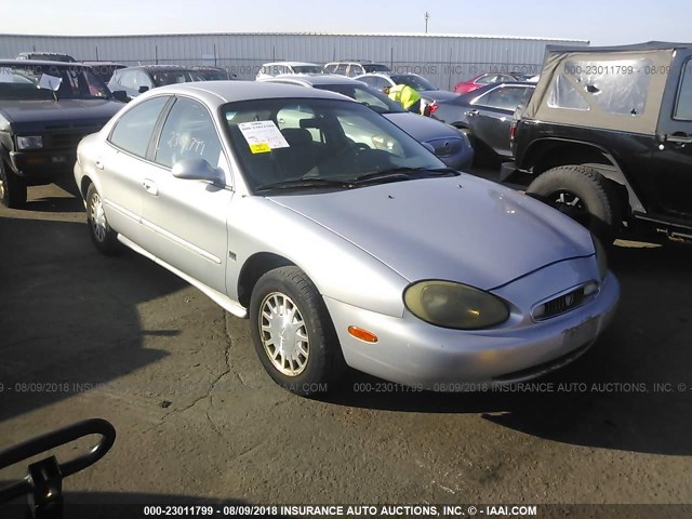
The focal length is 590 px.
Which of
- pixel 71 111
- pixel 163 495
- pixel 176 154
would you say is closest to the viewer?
pixel 163 495

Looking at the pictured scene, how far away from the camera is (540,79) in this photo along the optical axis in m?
5.41

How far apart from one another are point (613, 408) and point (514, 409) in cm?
52

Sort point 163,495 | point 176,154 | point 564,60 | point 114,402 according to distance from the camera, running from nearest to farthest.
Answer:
point 163,495 < point 114,402 < point 176,154 < point 564,60

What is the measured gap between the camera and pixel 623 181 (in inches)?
187

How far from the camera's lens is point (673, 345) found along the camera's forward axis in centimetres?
371

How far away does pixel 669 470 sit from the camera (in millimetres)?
2611

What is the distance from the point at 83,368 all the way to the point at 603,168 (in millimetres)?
4195

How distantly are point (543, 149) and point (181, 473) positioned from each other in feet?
13.7

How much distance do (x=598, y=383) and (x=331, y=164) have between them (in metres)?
2.02

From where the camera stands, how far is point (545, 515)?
237 cm

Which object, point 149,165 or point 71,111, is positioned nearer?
point 149,165

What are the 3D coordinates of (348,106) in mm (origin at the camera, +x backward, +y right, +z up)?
(-4336, 20, 1125)

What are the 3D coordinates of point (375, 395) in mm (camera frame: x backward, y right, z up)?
(-3191, 161, -735)

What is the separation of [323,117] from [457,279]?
1.96 meters

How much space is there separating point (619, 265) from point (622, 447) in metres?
2.69

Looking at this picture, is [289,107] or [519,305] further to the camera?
[289,107]

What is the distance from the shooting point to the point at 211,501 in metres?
2.46

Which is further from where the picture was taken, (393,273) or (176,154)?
(176,154)

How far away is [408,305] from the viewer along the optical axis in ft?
8.49

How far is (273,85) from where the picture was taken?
4.34 m

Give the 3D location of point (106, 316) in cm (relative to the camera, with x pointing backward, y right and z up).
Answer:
(-414, -168, -40)

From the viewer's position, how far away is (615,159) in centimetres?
471
